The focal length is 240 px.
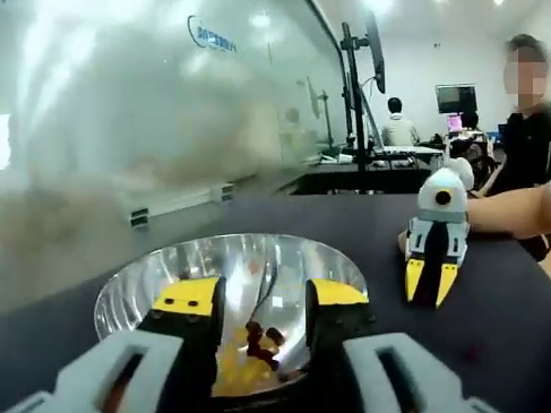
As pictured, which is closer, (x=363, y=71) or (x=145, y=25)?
(x=145, y=25)

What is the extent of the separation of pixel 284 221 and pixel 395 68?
12.474ft

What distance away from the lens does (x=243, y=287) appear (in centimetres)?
22.6

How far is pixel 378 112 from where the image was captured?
3.406 meters

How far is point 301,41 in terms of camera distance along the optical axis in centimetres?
142.7

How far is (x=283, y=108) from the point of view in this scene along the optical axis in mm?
1157

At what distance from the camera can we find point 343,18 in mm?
2195

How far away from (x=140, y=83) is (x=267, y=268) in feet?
1.512

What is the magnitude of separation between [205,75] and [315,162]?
3.981 ft

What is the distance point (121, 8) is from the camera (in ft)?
0.971

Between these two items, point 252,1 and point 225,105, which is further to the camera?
point 252,1

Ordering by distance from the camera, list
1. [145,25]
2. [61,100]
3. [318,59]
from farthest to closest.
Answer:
[318,59], [145,25], [61,100]

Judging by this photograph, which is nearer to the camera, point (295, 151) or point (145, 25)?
point (145, 25)

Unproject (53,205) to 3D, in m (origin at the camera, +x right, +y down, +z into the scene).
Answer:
(-0.367, 0.013, 0.271)

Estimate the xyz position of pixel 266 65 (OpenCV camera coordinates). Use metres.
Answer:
(-0.033, -0.636, 0.948)

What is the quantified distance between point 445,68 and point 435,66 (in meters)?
0.191

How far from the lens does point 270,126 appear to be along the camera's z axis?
3.387 feet

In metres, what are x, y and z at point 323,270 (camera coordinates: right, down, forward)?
(0.044, 0.060, 0.212)

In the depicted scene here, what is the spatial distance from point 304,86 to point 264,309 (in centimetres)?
158.5

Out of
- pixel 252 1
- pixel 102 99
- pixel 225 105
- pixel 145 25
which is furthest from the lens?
pixel 252 1

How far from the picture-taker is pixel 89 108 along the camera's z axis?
0.311 m

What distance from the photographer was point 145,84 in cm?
41.8

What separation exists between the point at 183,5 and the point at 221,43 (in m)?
0.199
